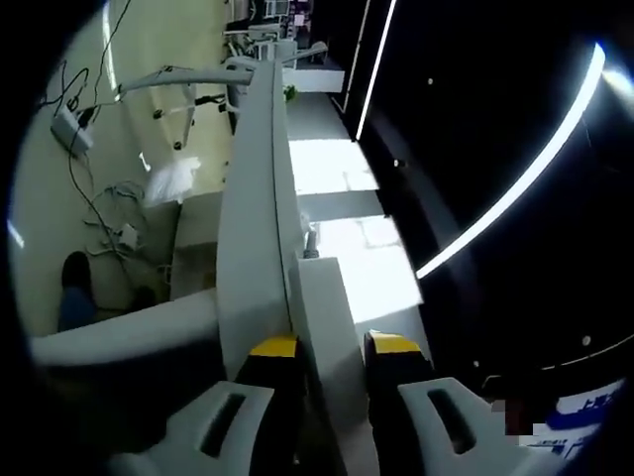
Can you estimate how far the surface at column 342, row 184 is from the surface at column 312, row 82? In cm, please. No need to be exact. My estimate is 328 cm.
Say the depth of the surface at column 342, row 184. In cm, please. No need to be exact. The depth is 391 cm.
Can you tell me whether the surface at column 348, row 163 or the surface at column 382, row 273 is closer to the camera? It's the surface at column 382, row 273.
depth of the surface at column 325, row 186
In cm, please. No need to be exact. Around 383 cm.
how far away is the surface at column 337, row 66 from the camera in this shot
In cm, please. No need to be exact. The depth is 438 cm.
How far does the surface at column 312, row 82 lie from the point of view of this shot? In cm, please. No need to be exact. Depth: 446 cm.
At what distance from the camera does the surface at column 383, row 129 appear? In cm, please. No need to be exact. It's about 362 cm away.
